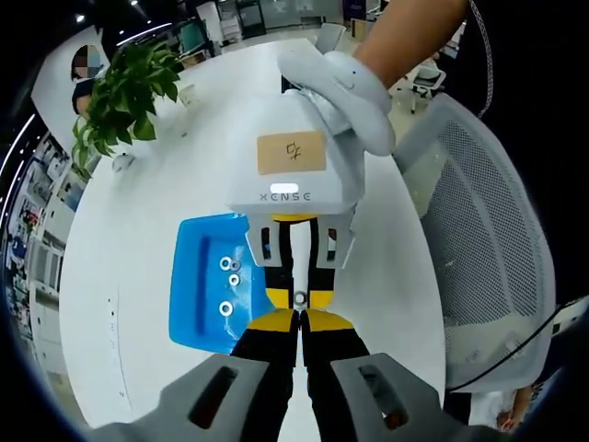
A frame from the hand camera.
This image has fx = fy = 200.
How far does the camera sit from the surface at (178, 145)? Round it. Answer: 42 centimetres or so.
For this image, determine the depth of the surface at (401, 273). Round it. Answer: 23 centimetres.
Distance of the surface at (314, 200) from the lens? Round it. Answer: Depth: 7 centimetres.
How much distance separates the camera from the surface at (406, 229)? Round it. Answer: Looks like 25 centimetres.
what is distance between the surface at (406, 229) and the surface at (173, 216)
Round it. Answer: My estimate is 40 centimetres.
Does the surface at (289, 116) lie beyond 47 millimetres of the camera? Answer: yep
